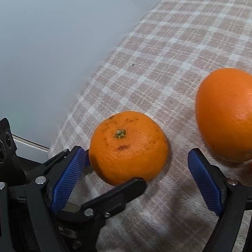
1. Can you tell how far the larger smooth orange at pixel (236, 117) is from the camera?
I'd estimate 7.4 cm.
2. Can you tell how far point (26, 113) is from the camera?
I'd estimate 25.3 cm.
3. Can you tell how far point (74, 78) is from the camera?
I'd estimate 27.0 cm.
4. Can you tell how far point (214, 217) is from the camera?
I'd estimate 9.9 cm.
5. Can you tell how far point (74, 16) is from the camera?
I'd estimate 20.4 cm.
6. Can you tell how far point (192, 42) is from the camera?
I'd estimate 17.1 cm.
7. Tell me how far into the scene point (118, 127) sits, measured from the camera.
12.9 cm, roughly.
